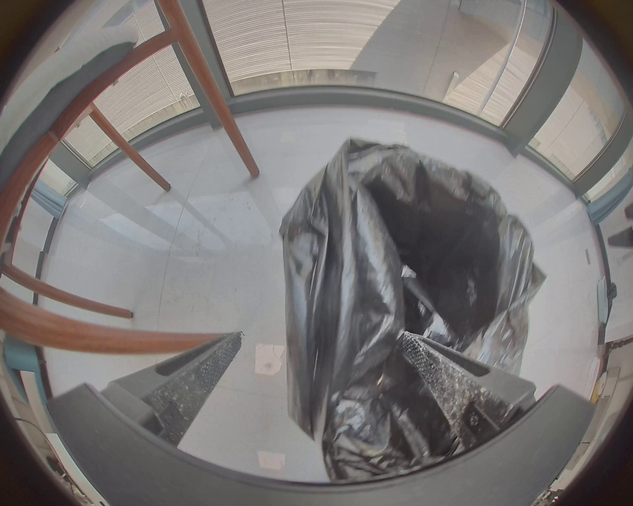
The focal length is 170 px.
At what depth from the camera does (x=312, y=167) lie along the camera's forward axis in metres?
0.469

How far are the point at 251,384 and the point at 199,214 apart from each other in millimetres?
450

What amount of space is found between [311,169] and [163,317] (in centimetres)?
57.6

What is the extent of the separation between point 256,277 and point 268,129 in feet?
1.783

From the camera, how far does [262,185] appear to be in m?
0.448

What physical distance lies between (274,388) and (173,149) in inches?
37.41

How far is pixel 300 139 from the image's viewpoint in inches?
20.20

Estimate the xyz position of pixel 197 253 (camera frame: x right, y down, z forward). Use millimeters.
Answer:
(-303, 0, 385)

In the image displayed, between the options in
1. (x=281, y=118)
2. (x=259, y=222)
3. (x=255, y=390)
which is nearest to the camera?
(x=255, y=390)

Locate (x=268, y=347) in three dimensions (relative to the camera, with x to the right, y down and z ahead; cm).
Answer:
(-10.0, 19.4, 32.2)

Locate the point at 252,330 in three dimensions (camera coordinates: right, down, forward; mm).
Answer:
(-137, 164, 332)

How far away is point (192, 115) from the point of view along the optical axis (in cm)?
55.0

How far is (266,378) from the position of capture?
301 millimetres

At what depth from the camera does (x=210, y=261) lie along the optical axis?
37.9 cm

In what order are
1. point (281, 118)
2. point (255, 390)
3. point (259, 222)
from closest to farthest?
point (255, 390), point (259, 222), point (281, 118)

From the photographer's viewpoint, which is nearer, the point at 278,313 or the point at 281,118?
the point at 278,313

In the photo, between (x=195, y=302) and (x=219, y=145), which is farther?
(x=219, y=145)

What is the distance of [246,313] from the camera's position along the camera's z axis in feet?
1.126

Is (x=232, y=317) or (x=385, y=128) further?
(x=385, y=128)

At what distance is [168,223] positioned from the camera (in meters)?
0.416

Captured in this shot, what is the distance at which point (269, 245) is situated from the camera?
1.284 feet

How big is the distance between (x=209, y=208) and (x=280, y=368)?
44.7cm

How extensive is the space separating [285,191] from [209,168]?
30.0cm
